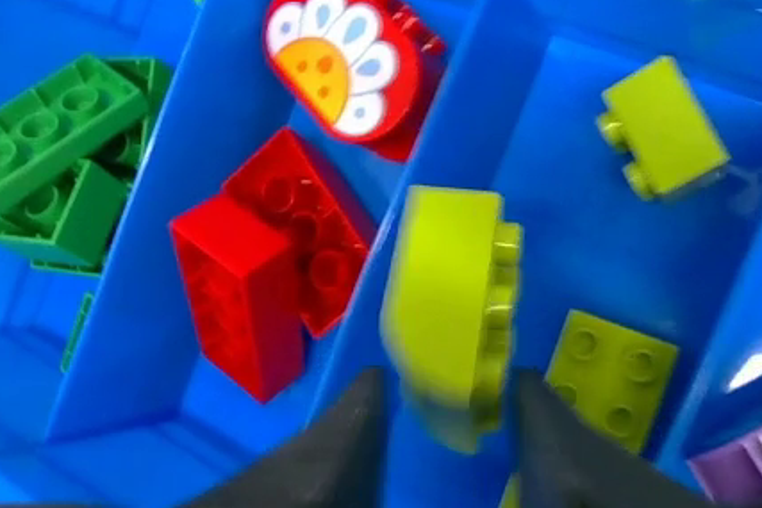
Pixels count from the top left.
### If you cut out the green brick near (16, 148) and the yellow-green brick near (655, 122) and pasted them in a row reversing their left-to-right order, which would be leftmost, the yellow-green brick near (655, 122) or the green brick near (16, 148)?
The yellow-green brick.

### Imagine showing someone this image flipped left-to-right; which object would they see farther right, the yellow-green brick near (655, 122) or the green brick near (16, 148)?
The green brick.

